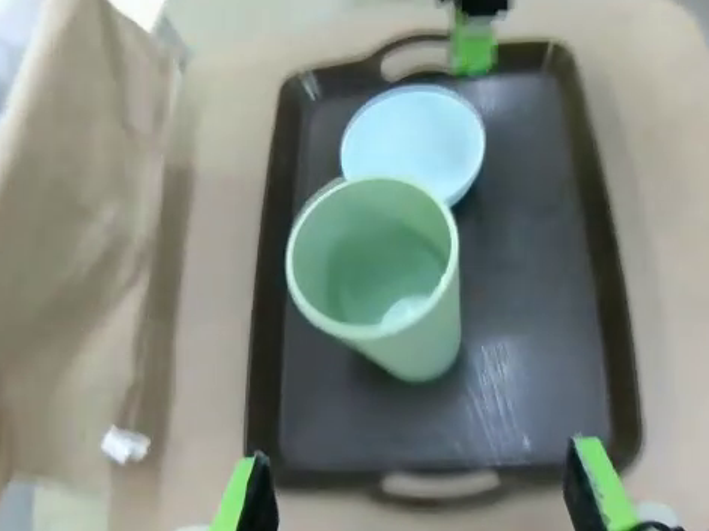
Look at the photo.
[request] How far off is pixel (357, 340) from whoever took this picture?
[reply] 0.258 metres
[request] Depth to pixel (393, 127), please.
[reply] 0.440 metres
[request] How far away does pixel (572, 121) sit from the point where this was shot?
[reply] 0.446 metres
